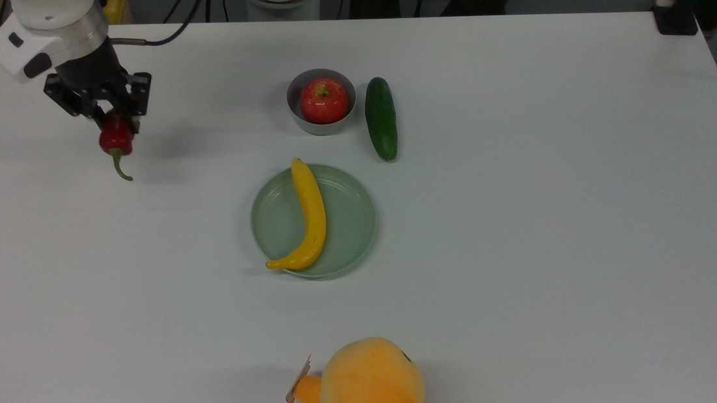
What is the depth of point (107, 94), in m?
0.737
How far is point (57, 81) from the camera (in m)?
0.736
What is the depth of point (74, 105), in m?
0.772
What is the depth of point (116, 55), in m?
0.710
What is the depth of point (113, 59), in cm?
70.0
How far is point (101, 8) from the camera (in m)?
0.645
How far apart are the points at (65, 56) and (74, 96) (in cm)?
15.3
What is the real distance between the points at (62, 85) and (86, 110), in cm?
4.9
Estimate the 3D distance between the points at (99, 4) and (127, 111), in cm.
16.8
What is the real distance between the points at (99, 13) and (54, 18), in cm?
5.5
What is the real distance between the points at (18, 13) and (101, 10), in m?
0.084
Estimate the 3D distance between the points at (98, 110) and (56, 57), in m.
0.169
